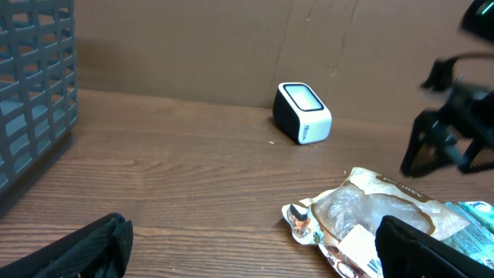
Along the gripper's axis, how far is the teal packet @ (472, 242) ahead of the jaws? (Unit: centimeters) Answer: 15.7
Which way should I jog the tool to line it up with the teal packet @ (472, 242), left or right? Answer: right
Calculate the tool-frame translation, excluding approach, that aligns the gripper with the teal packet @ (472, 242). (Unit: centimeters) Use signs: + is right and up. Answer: [28.7, -18.4]
